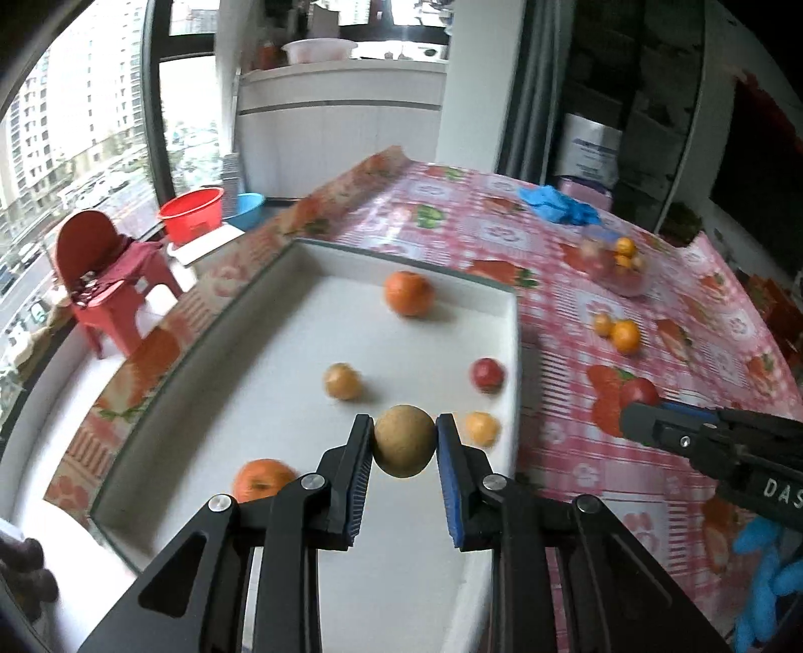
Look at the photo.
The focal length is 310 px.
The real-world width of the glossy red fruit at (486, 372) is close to 2.4 centimetres.
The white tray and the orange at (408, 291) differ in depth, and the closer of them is the white tray.
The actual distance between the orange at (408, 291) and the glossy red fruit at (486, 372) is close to 8.6 centimetres.
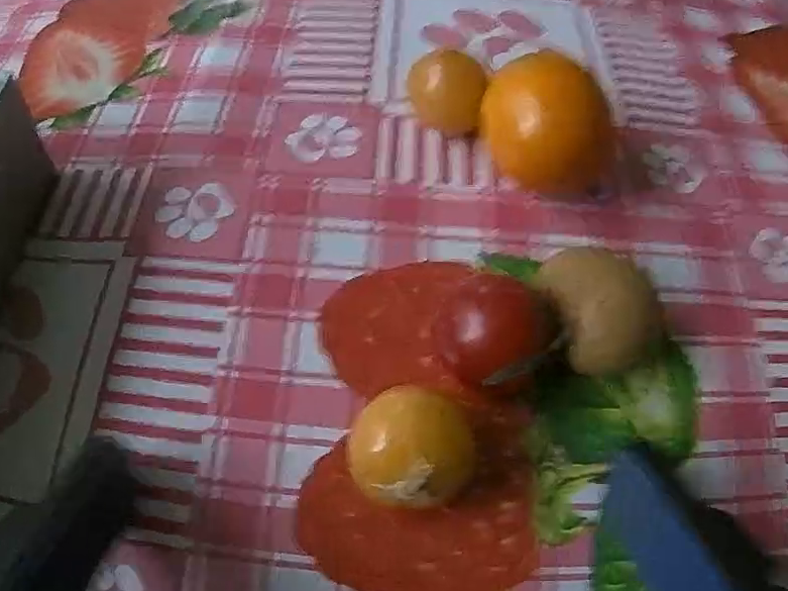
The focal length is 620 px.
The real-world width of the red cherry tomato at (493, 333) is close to 2.1 centimetres.
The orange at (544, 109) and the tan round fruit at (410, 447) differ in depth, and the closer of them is the tan round fruit.
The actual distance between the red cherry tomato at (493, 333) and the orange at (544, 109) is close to 5.3 centimetres.
